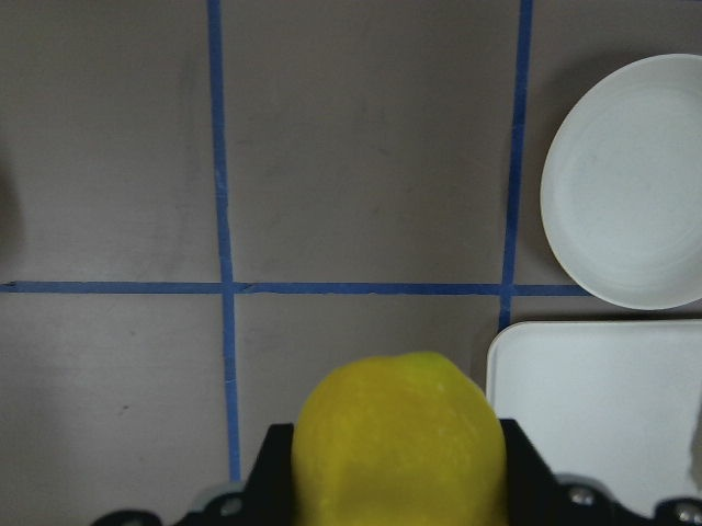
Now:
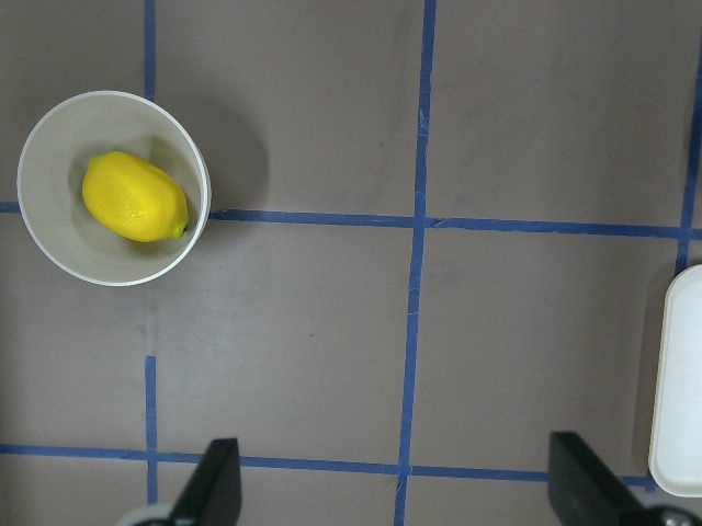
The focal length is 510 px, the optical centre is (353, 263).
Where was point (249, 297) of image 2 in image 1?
[52, 372]
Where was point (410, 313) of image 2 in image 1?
[227, 381]
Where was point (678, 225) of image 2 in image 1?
[499, 281]
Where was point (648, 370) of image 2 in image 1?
hidden
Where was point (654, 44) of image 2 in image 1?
[466, 92]
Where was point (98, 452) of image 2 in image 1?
out of view
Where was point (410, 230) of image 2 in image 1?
[219, 296]
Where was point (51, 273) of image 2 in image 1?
out of view
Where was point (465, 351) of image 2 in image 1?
[288, 415]
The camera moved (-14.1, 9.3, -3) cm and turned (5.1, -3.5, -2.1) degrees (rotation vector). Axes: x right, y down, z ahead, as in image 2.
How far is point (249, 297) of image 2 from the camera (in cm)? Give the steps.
Match in image 1: (52, 372)
Lens distortion: small
Corrected for the turn = (52, 372) rotated by (-5.1, 3.5, 2.1) degrees = (82, 405)
Disparity in x = 82 − 249 = -167 px
Pixels from centre = 82 − 353 = -271 px
Depth = (focal length × move right − pixels from centre × move ahead) ÷ disparity = (510 × (-14.1) − (-271) × (-3)) ÷ (-167) = (-7191 − 813) ÷ (-167) = -8004 ÷ (-167) = 47.9 cm
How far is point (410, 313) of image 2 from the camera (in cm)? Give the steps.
Match in image 1: (227, 381)
Lens distortion: small
Corrected for the turn = (227, 381) rotated by (-5.1, 3.5, 2.1) degrees = (252, 424)
Disparity in x = 252 − 410 = -158 px
Pixels from centre = 252 − 353 = -101 px
Depth = (focal length × move right − pixels from centre × move ahead) ÷ disparity = (510 × (-14.1) − (-101) × (-3)) ÷ (-158) = (-7191 − 303) ÷ (-158) = -7494 ÷ (-158) = 47.4 cm
